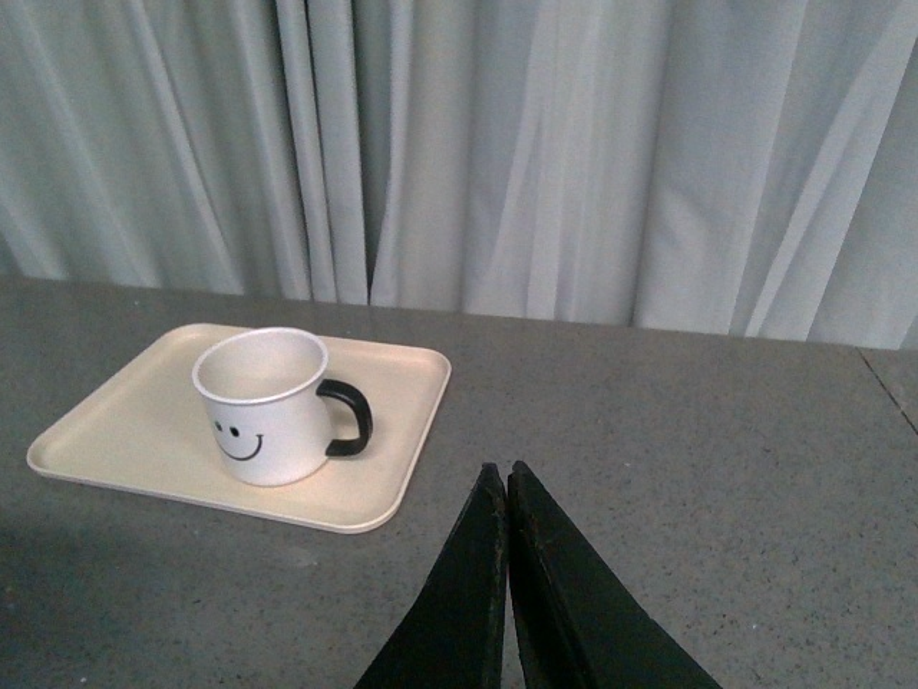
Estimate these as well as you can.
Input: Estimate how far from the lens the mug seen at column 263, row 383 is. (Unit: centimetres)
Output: 45.0 cm
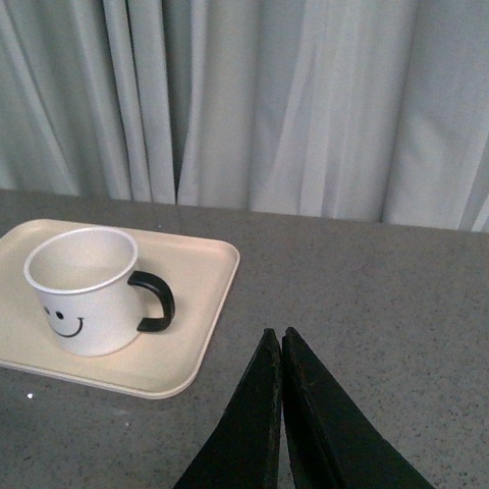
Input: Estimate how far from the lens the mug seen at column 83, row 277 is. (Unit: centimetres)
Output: 39.1 cm
